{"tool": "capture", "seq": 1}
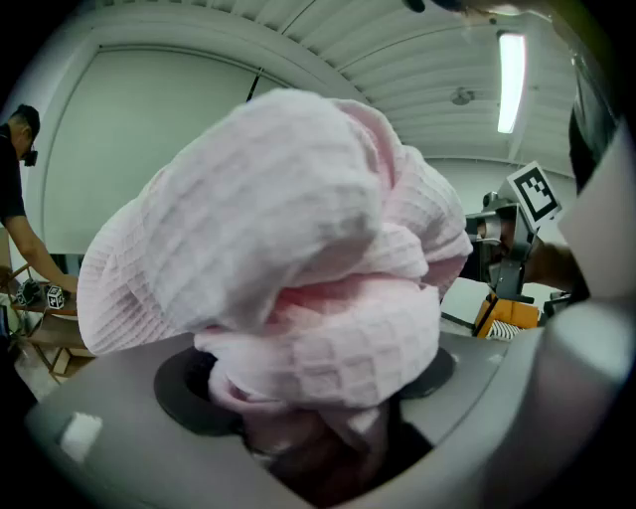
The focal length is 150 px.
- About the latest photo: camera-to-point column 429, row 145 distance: 6.5 feet
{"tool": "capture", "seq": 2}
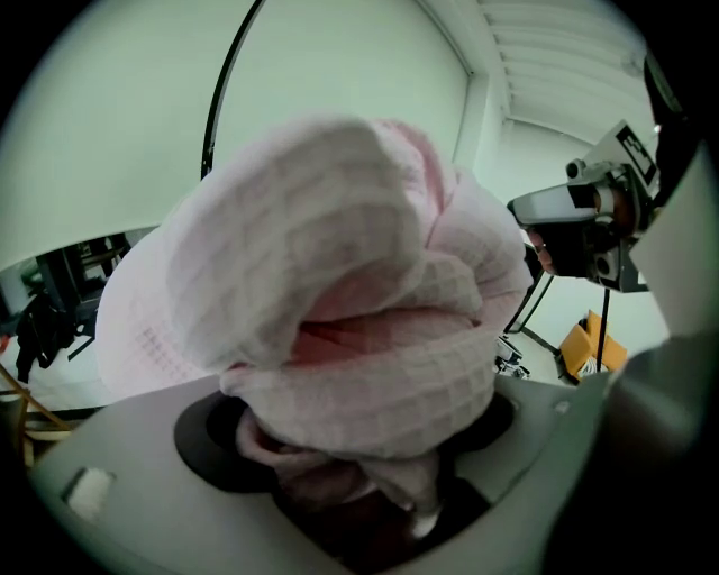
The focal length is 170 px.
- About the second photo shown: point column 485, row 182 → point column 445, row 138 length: 2.4 feet
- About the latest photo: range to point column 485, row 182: 4.6 feet
